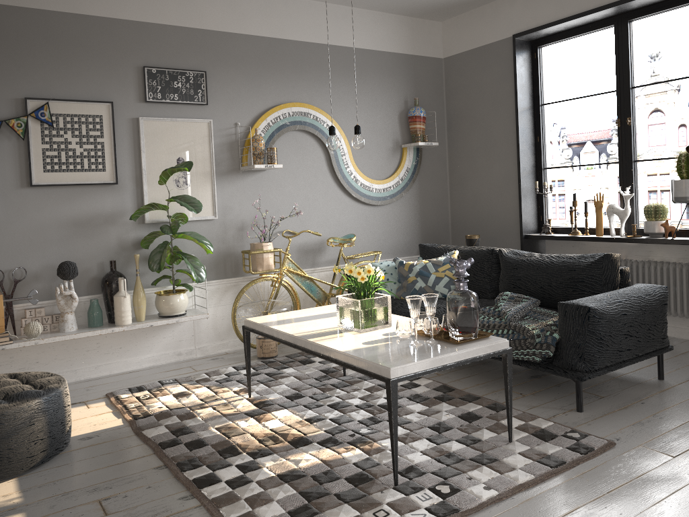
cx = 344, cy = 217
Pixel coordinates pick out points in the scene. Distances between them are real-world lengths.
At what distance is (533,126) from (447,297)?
3.21 metres

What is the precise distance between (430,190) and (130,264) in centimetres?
308

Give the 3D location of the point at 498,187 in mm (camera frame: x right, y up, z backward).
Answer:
(1481, 291, -5710)

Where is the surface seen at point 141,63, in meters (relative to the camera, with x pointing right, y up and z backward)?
(-1.54, 1.17, -4.52)

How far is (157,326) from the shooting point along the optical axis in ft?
15.0

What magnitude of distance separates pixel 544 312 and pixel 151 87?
10.6ft

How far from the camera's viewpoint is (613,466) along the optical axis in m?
2.56

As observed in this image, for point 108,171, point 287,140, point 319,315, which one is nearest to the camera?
point 319,315

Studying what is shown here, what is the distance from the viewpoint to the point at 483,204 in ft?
19.3

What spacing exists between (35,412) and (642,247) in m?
4.44

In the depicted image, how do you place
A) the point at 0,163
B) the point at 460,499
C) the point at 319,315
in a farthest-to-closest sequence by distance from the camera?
the point at 0,163, the point at 319,315, the point at 460,499

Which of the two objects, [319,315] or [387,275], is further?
[387,275]

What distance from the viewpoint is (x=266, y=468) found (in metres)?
2.67

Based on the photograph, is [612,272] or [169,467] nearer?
[169,467]

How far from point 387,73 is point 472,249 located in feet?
6.99

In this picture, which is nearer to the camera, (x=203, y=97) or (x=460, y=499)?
(x=460, y=499)

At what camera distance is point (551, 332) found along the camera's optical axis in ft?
10.9

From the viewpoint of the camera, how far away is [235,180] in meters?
4.95

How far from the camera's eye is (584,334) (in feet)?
10.4

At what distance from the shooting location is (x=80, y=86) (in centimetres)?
428

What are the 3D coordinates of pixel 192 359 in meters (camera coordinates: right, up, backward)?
(-1.19, -1.11, -4.67)

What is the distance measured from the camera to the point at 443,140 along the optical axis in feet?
20.5

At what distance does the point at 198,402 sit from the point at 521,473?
197 cm
